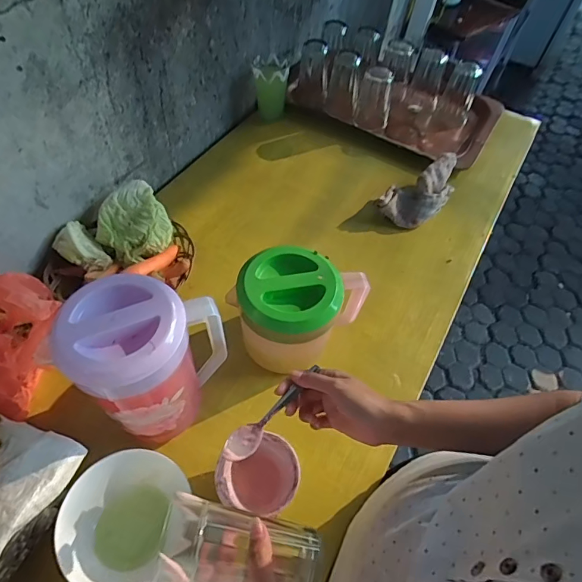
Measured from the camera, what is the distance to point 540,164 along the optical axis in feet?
7.125

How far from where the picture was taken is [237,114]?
3.299 ft

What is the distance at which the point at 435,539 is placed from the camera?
32.0cm

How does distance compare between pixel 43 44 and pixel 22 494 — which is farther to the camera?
pixel 43 44

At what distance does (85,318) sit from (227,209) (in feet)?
1.423

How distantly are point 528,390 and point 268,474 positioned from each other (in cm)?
129.5

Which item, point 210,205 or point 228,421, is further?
point 210,205

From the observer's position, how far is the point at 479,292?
1.708 m

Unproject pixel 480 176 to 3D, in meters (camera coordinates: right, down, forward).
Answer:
(0.398, -0.241, 0.908)

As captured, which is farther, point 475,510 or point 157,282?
point 157,282

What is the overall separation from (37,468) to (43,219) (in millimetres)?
377

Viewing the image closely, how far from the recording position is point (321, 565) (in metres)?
0.484

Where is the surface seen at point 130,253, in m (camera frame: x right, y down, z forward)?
(-0.255, -0.060, 0.686)

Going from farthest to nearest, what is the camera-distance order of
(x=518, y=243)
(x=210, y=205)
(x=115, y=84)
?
1. (x=518, y=243)
2. (x=210, y=205)
3. (x=115, y=84)

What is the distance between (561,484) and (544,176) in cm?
228.4

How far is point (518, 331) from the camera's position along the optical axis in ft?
5.320

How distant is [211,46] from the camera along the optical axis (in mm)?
811

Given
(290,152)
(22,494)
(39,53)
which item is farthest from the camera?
(290,152)

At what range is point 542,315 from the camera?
5.534ft

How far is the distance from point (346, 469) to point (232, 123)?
787 millimetres

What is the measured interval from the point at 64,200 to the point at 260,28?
55.3 centimetres

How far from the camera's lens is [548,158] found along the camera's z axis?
220.9 cm

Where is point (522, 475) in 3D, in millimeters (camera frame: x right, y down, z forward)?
(148, 118, 277)
